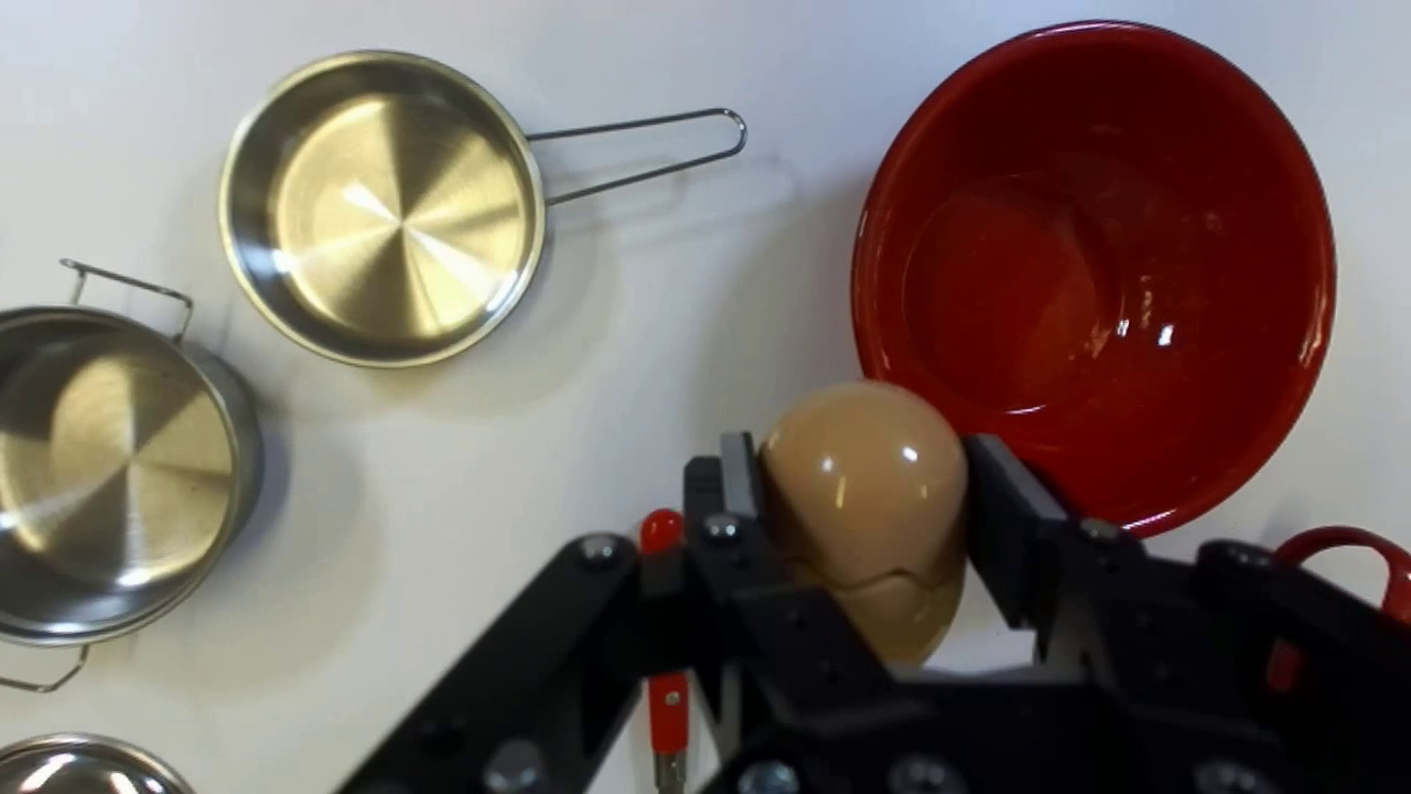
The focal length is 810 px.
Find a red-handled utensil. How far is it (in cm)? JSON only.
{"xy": [668, 698], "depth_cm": 27.7}
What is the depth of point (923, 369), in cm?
29.7
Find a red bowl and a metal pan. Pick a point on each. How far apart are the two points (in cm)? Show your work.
Red bowl: pixel (1095, 249), depth ≈ 30.5 cm
Metal pan: pixel (384, 202), depth ≈ 28.0 cm
Offset in the image plane ≈ 25.8 cm
Depth offset = 30.5 − 28.0 = 2.5 cm
Distance = √(offset in the image plane² + depth offset²) = √(25.8² + 2.5²) = 25.9 cm
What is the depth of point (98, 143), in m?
0.274
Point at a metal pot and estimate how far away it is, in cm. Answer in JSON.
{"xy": [129, 431], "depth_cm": 27.8}
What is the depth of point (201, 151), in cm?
27.7
